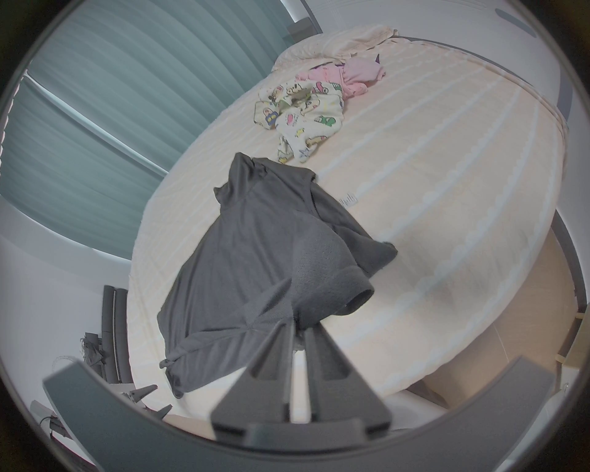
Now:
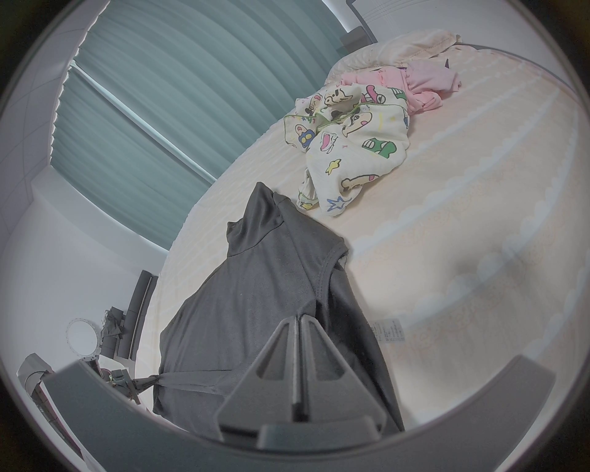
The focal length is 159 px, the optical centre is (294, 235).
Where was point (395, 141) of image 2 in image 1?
[335, 117]
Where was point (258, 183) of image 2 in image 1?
[237, 153]
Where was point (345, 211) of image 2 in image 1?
[309, 158]
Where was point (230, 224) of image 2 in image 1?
[215, 189]
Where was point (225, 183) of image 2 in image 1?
[186, 168]
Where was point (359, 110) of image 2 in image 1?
[310, 97]
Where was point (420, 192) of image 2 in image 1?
[350, 142]
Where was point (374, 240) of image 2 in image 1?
[329, 168]
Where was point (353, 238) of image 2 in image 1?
[317, 170]
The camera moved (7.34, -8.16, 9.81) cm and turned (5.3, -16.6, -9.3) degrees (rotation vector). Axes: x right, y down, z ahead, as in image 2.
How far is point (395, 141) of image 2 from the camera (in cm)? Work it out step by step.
Match in image 1: (335, 117)
Lens distortion: too large to triangulate
Depth by eye ≈ 16.8 cm
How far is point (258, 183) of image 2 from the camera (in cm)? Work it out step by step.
Match in image 1: (237, 153)
Lens distortion: too large to triangulate
Depth by eye ≈ 30.7 cm
